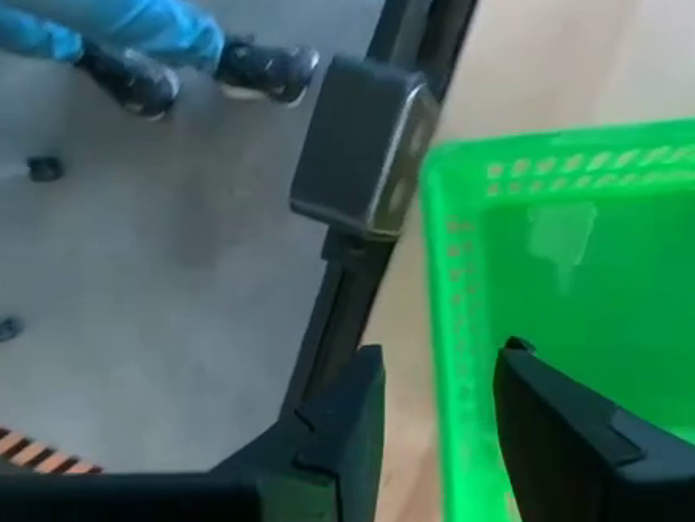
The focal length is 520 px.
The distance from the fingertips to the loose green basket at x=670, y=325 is 11.0 centimetres.
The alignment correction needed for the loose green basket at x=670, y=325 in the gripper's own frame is 8.5 centimetres to the right and 2.2 centimetres down.
